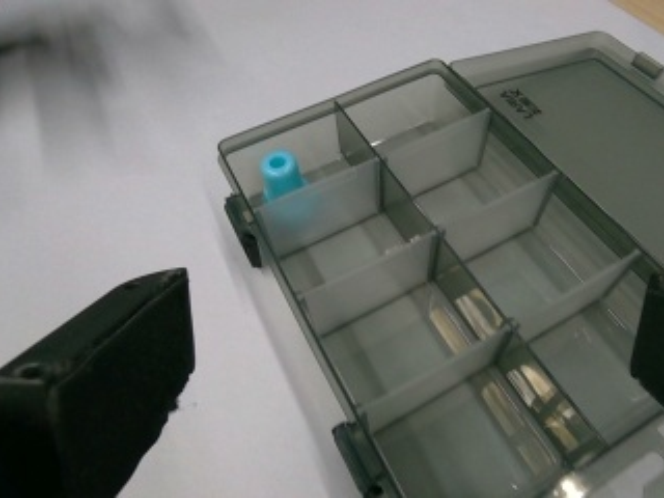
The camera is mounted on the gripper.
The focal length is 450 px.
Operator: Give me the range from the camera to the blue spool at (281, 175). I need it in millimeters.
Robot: 215 mm
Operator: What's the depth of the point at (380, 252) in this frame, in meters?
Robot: 0.229 m
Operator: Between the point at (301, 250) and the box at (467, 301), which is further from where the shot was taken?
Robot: the point at (301, 250)
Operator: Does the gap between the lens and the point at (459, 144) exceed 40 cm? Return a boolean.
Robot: false
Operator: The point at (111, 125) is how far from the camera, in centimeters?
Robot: 30.8 cm
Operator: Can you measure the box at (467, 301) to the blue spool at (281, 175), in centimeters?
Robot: 10.3 cm
